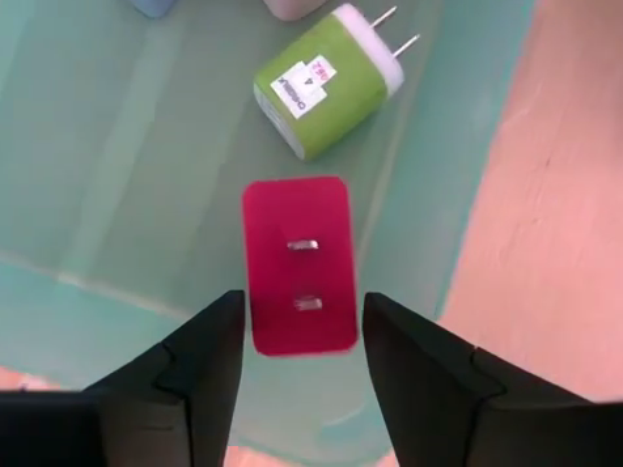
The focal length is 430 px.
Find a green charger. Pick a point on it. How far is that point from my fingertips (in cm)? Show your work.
Where the fingertips would meet: at (302, 309), depth ≈ 11.0 cm
Green charger: at (333, 76), depth ≈ 12.6 cm
Forward = object depth - fingertip depth = 12.6 - 11.0 = 1.6 cm
Right of the fingertips ≈ 1.1 cm
Down from the fingertips ≈ -6.7 cm
Total distance = sqrt(forward^2 + right^2 + down^2) = sqrt(1.6^2 + 1.1^2 + (-6.7)^2) = 7.0 cm
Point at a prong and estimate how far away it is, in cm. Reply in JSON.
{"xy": [411, 41], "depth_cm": 16.0}
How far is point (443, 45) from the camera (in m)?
0.160
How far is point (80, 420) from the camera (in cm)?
3.5
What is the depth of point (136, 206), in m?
0.163
